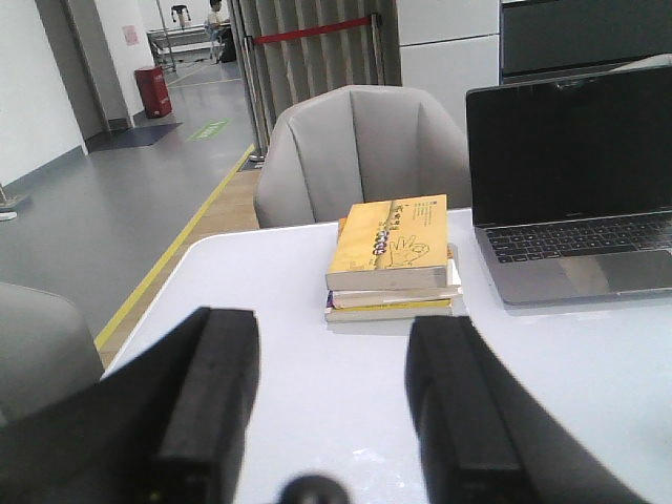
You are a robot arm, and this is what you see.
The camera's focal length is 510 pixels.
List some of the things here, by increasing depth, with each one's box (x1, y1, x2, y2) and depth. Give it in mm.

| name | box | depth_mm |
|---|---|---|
| yellow book | [324, 294, 452, 322] | 615 |
| yellow book | [327, 194, 448, 291] | 661 |
| gray armchair | [0, 282, 103, 426] | 730 |
| laptop | [466, 67, 672, 304] | 765 |
| gray armchair | [254, 85, 470, 228] | 1157 |

